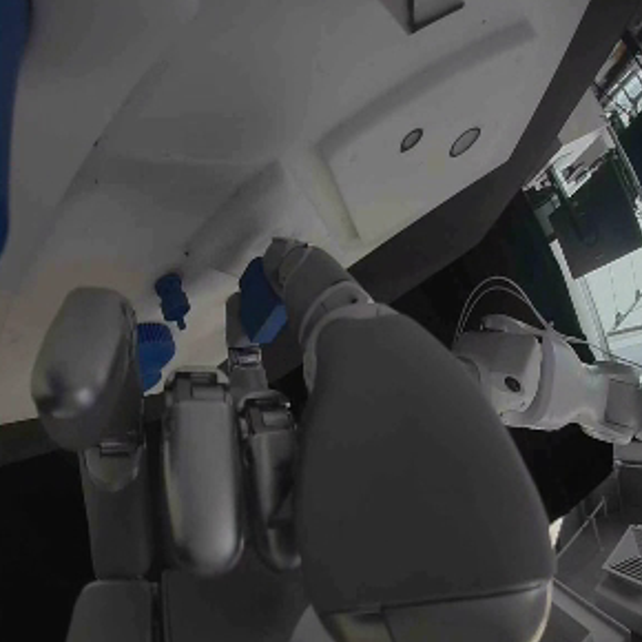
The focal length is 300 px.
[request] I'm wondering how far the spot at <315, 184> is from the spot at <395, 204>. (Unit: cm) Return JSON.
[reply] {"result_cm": 8.5}
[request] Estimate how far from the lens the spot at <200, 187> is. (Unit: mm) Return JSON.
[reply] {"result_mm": 110}
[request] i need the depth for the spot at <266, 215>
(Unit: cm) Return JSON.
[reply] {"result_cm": 14.6}
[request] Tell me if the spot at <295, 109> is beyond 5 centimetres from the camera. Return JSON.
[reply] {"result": true}
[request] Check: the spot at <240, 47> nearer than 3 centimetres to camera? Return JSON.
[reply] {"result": false}
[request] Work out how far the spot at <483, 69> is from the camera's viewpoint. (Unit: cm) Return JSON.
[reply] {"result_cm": 11.8}
